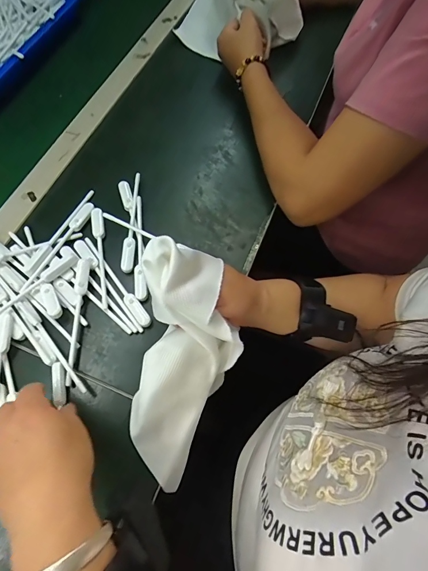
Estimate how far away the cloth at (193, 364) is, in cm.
32.9
